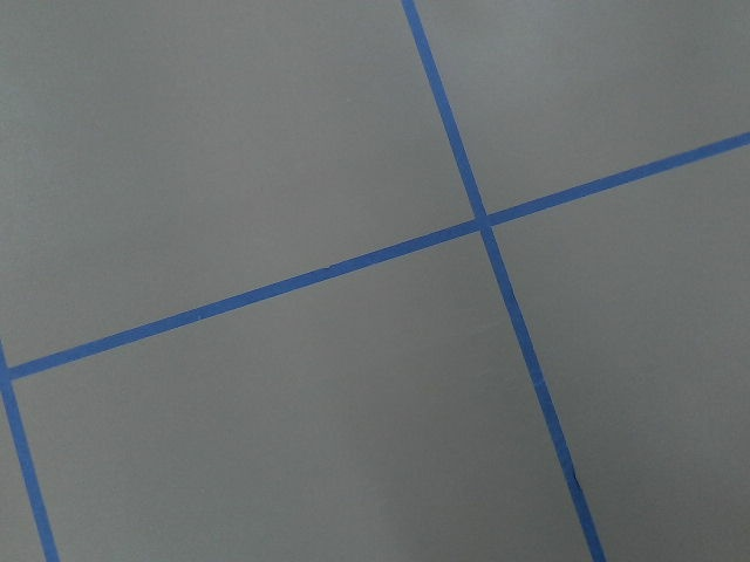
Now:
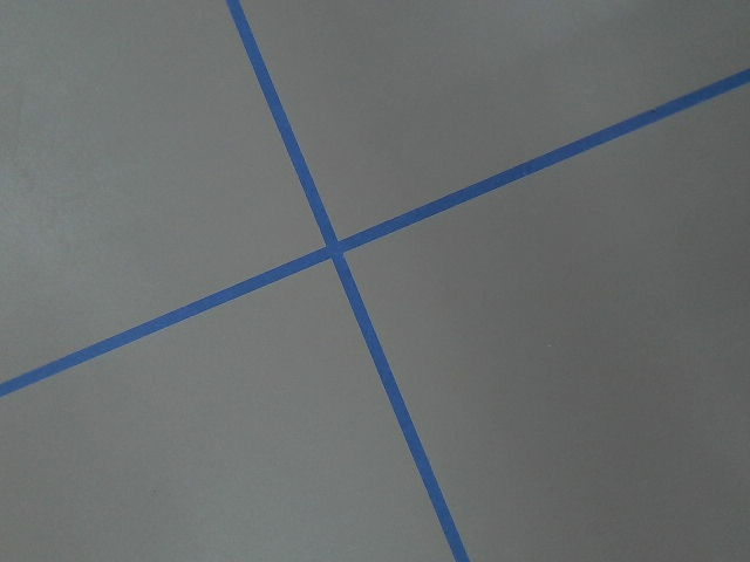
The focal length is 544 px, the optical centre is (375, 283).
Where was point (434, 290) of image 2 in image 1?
[101, 425]
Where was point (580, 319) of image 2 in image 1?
[241, 464]
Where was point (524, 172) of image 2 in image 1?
[202, 315]
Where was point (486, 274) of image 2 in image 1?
[155, 413]
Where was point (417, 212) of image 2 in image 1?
[94, 345]
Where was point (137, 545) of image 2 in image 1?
out of view
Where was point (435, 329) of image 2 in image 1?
[98, 464]
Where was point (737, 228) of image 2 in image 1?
[397, 388]
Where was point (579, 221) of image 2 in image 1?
[250, 368]
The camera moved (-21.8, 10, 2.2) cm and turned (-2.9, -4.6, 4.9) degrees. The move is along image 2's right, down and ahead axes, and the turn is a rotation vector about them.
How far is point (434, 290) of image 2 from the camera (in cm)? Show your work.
Match in image 1: (101, 425)
Lens distortion: small
Without the rotation = (101, 425) rotated by (2.9, 4.6, -4.9) degrees = (168, 411)
Parallax in x = 168 - 434 = -266 px
Pixels from centre = 168 - 375 = -207 px
Depth = (focal length * move right - pixels from centre * move ahead) / parallax = (544 * (-21.8) - (-207) * 2.2) / (-266) = (-11859.2 - (-455.4)) / (-266) = -11403.8 / (-266) = 42.9 cm
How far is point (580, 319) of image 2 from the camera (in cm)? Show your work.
Match in image 1: (241, 464)
Lens distortion: small
Without the rotation = (241, 464) rotated by (2.9, 4.6, -4.9) degrees = (302, 440)
Parallax in x = 302 - 580 = -278 px
Pixels from centre = 302 - 375 = -73 px
Depth = (focal length * move right - pixels from centre * move ahead) / parallax = (544 * (-21.8) - (-73) * 2.2) / (-278) = (-11859.2 - (-160.6)) / (-278) = -11698.6 / (-278) = 42.1 cm
